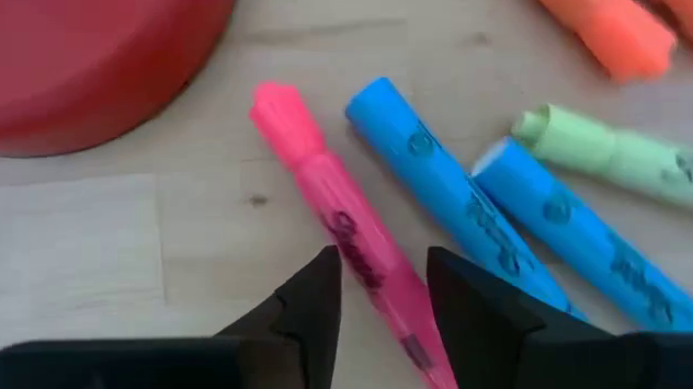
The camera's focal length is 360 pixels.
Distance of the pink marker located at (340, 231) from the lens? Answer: 11.1 centimeters
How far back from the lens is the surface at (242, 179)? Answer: 13.0 centimeters
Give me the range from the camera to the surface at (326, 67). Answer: 13.3 centimeters
